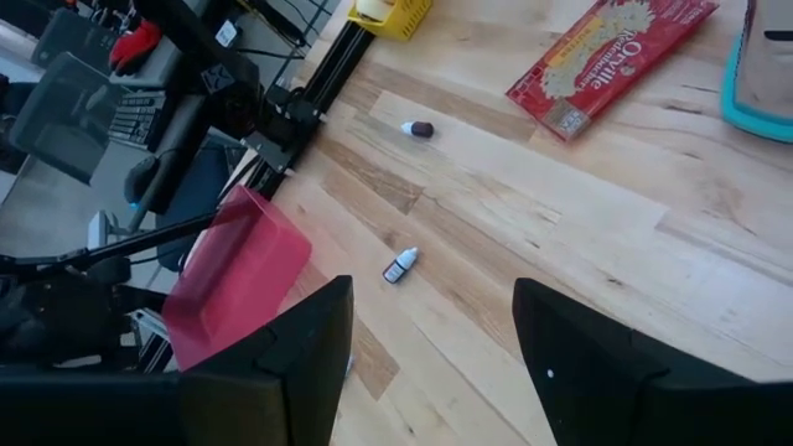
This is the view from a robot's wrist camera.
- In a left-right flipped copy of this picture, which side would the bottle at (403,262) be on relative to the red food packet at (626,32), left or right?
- right
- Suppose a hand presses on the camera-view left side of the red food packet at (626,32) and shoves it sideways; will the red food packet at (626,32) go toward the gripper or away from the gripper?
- away from the gripper
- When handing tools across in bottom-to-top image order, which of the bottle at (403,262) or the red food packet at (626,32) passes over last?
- the red food packet
